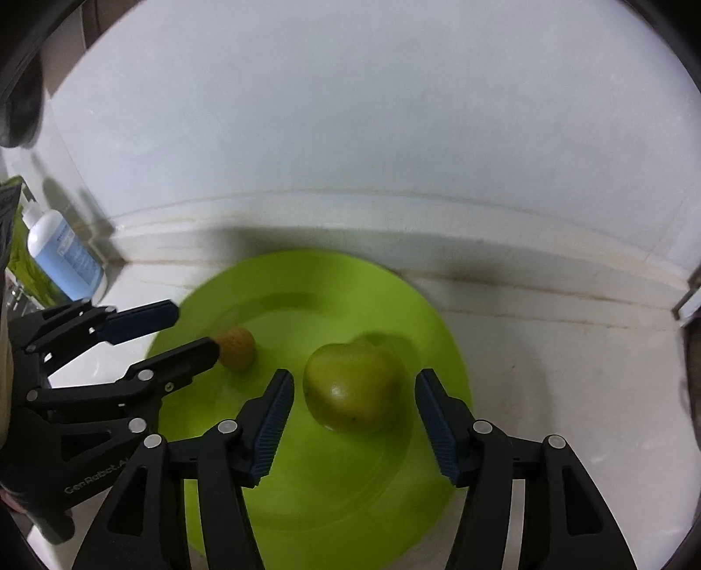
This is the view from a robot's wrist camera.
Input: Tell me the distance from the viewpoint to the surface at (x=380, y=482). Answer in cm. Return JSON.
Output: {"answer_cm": 11.6}
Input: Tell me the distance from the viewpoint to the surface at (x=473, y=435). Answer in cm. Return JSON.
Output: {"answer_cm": 7.1}
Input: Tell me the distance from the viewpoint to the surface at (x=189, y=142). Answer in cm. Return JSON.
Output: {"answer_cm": 14.0}
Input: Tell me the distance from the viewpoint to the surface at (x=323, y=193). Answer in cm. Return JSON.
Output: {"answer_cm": 17.2}
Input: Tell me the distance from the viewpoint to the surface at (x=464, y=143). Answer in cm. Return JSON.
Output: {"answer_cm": 12.5}
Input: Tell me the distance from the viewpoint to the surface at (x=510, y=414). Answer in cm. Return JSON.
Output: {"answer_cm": 13.9}
